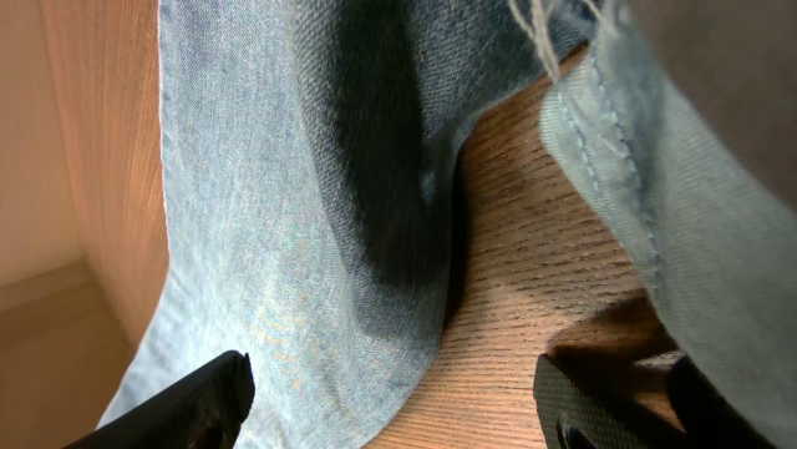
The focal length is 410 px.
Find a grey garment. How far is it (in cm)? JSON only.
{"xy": [704, 228], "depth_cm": 6.0}
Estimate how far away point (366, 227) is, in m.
0.097
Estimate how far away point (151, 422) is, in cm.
6.0
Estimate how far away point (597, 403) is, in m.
0.069
